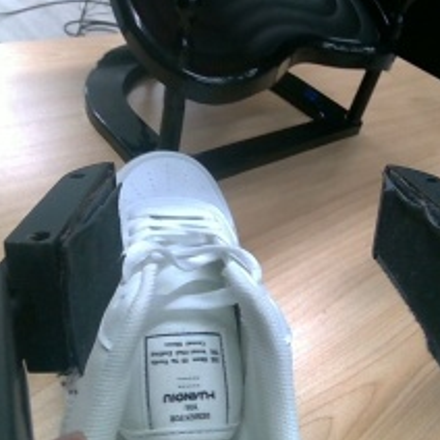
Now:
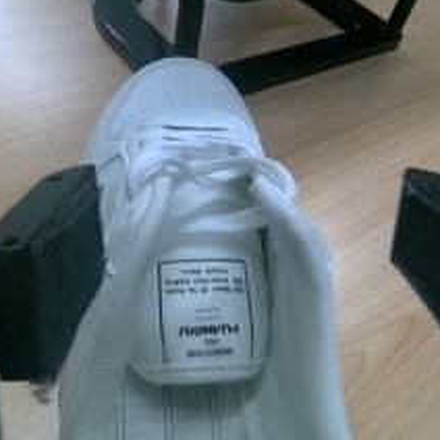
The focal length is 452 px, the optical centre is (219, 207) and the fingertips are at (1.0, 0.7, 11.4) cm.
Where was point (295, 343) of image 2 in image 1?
[262, 406]
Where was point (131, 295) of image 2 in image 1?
[123, 367]
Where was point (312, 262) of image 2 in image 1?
[273, 336]
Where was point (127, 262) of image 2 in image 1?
[120, 339]
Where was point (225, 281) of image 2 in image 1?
[203, 352]
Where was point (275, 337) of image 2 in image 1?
[247, 401]
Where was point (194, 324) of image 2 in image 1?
[176, 392]
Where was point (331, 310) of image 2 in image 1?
[289, 376]
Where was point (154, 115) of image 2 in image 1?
[142, 205]
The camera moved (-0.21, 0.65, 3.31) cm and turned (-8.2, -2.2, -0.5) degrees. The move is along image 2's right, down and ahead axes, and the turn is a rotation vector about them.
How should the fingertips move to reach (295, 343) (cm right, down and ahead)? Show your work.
Same point in image 1: (262, 406)
Lens distortion: small
Corrected for the turn = (262, 406) rotated by (8.2, 2.2, 0.5) degrees = (276, 334)
Parallax in x = 276 - 295 = -19 px
Pixels from centre = 276 - 219 = 57 px
Depth = (focal length * move right - pixels from centre * move ahead) / parallax = (452 * (-0.21) - 57 * 3.31) / (-19) = (-94.92 - 188.67) / (-19) = -283.59 / (-19) = 14.9 cm
Right of the camera = (x - centre x) * depth / focal length = (295 - 219) * 14.9 / 452 = 2.5 cm
Down from the camera = (y - centre y) * depth / focal length = (343 - 207) * 14.9 / 452 = 4.5 cm
From the fingertips = (right, down, depth) - fingertips = (2.5, 4.5, 14.9) - (1.0, 0.7, 11.4) = (1.5, 3.8, 3.5) cm
If I closed now, would that point be between the fingertips? no
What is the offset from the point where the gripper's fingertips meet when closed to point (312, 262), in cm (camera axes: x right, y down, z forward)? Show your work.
Same point in image 1: (273, 336)
Lens distortion: small
Corrected for the turn = (273, 336) rotated by (8.2, 2.2, 0.5) degrees = (288, 269)
Parallax in x = 288 - 312 = -24 px
Pixels from centre = 288 - 219 = 69 px
Depth = (focal length * move right - pixels from centre * move ahead) / parallax = (452 * (-0.21) - 69 * 3.31) / (-24) = (-94.92 - 228.39) / (-24) = -323.31 / (-24) = 13.5 cm
Right of the camera = (x - centre x) * depth / focal length = (312 - 219) * 13.5 / 452 = 2.8 cm
Down from the camera = (y - centre y) * depth / focal length = (262 - 207) * 13.5 / 452 = 1.6 cm
From the fingertips = (right, down, depth) - fingertips = (2.8, 1.6, 13.5) - (1.0, 0.7, 11.4) = (1.8, 0.9, 2.1) cm
If I closed now, would that point be between the fingertips? no
